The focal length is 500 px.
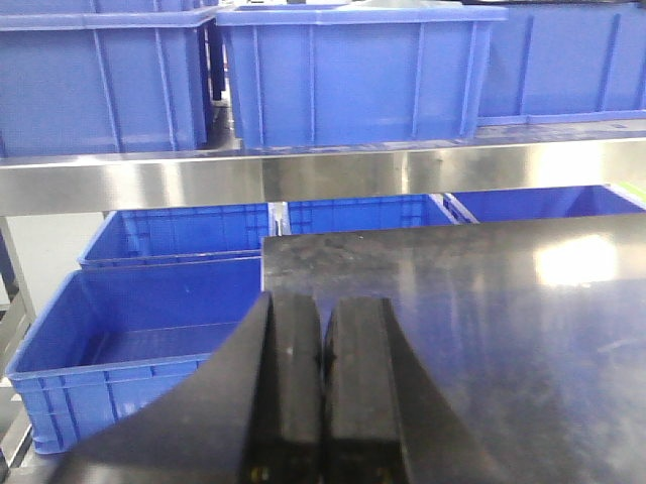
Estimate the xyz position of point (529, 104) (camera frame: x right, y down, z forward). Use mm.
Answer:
(336, -179, 767)

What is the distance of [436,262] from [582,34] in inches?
17.84

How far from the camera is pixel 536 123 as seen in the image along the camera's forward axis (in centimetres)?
76.1

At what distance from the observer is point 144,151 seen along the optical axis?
2.022 feet

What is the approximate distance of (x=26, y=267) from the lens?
158.8cm

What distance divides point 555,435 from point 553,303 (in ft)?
0.552

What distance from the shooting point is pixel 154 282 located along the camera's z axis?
111.7 centimetres

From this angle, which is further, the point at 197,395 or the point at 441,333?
the point at 441,333

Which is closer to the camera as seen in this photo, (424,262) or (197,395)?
(197,395)

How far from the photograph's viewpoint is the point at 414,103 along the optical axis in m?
0.653

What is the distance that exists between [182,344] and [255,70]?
707 mm

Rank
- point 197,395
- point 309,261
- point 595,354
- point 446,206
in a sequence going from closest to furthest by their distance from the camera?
point 197,395
point 595,354
point 309,261
point 446,206

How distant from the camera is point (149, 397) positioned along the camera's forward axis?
0.825 metres

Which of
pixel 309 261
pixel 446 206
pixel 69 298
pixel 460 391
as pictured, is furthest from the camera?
pixel 446 206

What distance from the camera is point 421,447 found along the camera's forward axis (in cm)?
6.8

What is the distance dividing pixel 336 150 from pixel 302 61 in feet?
0.401

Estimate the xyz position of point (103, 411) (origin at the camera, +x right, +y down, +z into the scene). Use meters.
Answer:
(-0.341, 0.316, 0.825)

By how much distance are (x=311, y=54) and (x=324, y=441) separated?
587 mm

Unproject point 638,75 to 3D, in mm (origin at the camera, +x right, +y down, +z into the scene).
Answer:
(503, -223, 764)

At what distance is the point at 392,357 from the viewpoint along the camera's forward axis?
0.093 meters

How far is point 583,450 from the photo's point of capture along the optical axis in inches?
12.81

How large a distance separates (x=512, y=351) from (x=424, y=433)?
1.251 feet
